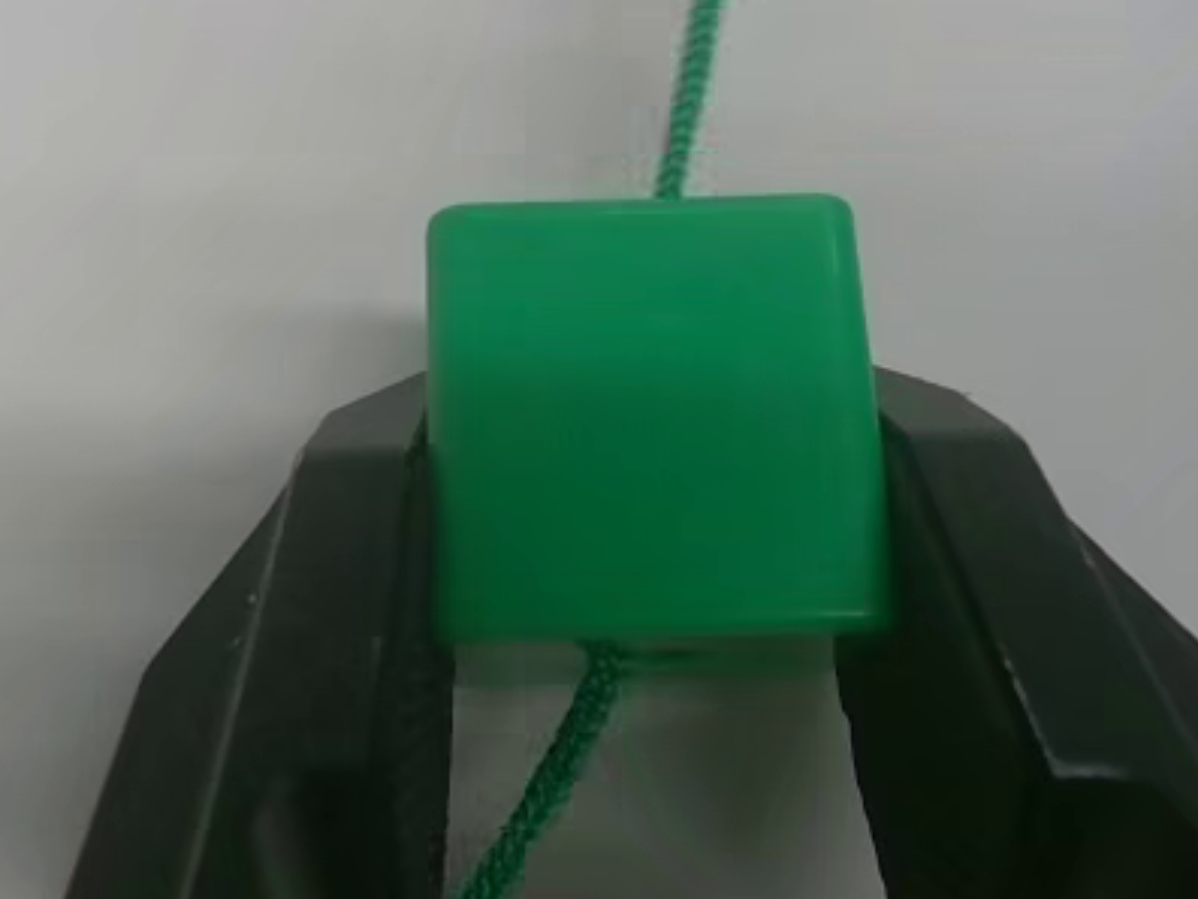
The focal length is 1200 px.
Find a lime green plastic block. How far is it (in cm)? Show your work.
Position in the image: (656, 426)
Opposite edges: (429, 428), (875, 414)
Size in the image = √((875 - 429)² + (428 - 414)²) = 446 px
Actual size ≈ 2.8 cm
Depth = focal length · actual size / size in the image = 1200 · 2.8 / 446 = 7.5 cm
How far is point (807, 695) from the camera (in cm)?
8.5
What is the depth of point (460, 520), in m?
0.075
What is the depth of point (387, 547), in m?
0.069
